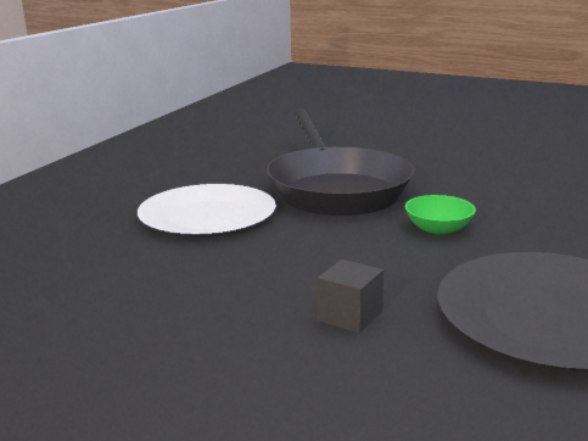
What's the distance between the pan at pixel (339, 177) and the plate at pixel (206, 208) in m? Digits only. 0.254
Any idea how far the bowl at pixel (441, 212) is from the spot at pixel (577, 139) in m? Digits only. 0.566
Depth estimate for the plate at pixel (206, 208), please. In m, please. Digits only. 1.117
Quick one: the spot at pixel (313, 156) or the bowl at pixel (441, 212), which is farther out from the camera? spot at pixel (313, 156)
What's the camera's distance to the pan at pixel (339, 177) in m? Digits only. 1.244
Please report the distance between the lens and the spot at pixel (440, 83). In m, please. Digits only. 1.984
How much distance separates the camera from the spot at pixel (262, 213) in m? Digits only. 1.069
